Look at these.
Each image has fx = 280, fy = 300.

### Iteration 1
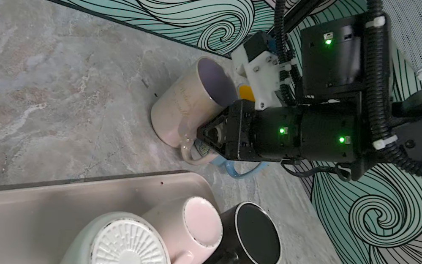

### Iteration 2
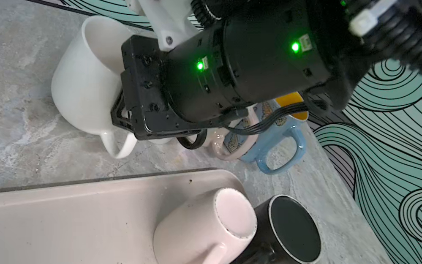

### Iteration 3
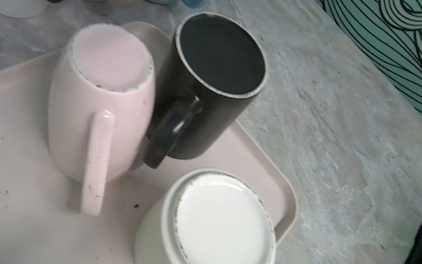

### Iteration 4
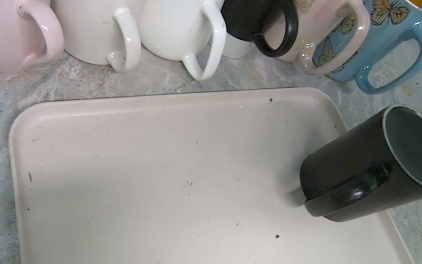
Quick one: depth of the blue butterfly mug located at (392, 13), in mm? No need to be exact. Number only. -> 377
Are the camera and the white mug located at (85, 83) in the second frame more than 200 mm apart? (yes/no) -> Yes
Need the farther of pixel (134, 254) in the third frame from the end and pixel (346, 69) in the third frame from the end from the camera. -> pixel (134, 254) in the third frame from the end
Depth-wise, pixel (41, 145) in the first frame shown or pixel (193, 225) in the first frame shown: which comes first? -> pixel (193, 225) in the first frame shown
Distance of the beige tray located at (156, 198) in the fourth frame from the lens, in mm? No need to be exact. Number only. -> 251
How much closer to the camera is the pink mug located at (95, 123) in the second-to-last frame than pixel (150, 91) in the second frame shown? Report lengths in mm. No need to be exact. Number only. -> 42
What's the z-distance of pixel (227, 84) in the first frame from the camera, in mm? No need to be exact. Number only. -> 464
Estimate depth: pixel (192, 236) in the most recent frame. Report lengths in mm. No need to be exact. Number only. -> 249
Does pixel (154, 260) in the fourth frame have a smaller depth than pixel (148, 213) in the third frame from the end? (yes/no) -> Yes
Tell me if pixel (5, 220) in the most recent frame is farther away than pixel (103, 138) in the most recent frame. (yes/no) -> No
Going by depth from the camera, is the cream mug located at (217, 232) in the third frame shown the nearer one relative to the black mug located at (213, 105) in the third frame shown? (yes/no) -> Yes
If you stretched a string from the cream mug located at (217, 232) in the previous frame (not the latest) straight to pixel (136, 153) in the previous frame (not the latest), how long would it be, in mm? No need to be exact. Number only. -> 94
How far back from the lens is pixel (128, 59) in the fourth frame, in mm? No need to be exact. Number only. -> 254
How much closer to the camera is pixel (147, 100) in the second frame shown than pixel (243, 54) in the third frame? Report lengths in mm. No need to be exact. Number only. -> 38
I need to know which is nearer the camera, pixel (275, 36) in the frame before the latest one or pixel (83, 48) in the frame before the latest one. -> pixel (83, 48) in the frame before the latest one
